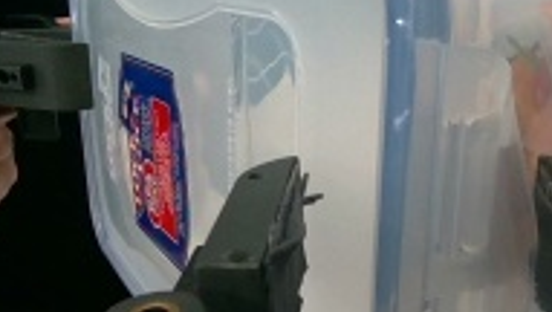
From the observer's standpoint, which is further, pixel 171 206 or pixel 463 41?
pixel 171 206

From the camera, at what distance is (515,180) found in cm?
9.4

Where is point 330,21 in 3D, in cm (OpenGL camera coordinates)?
(0.9, 2.1, -9.9)

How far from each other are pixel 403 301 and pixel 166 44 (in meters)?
0.13

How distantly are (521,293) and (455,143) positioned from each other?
36 millimetres

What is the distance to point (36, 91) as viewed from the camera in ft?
0.75

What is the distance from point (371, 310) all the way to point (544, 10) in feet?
0.18

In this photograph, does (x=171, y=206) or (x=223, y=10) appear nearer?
(x=223, y=10)

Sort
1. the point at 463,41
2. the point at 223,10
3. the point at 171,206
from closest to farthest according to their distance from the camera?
1. the point at 463,41
2. the point at 223,10
3. the point at 171,206

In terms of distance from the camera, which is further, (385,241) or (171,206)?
(171,206)

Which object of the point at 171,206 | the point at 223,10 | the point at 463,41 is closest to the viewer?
the point at 463,41

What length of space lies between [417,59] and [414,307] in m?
0.04

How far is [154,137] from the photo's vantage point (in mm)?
215

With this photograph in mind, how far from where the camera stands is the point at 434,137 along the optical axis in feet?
0.28

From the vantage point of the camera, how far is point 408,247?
0.09 m

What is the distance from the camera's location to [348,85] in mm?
97

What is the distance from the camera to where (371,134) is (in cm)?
9.3

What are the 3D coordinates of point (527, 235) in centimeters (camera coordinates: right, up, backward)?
(4.2, -1.3, -10.1)

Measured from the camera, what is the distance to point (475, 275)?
94 millimetres

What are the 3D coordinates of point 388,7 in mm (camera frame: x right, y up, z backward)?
(15, 20, -84)

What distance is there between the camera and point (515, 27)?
92mm

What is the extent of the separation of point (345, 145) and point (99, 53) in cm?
17.6

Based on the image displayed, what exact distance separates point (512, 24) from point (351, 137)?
1.19 inches
